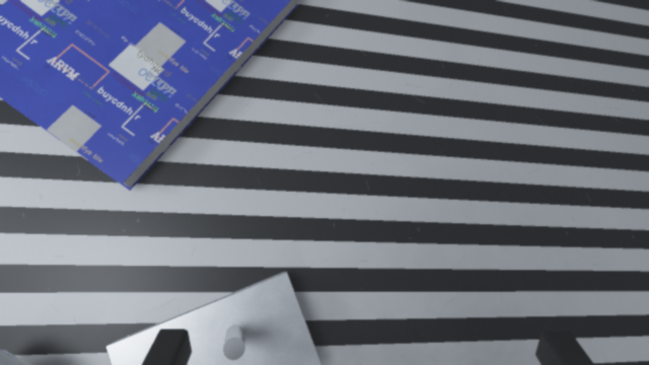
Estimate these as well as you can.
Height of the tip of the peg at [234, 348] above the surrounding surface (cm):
6.3
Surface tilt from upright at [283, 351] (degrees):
90
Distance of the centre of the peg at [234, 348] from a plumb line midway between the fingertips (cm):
4.2
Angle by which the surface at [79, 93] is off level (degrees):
0
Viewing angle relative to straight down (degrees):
18
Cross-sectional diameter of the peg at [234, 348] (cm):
1.2
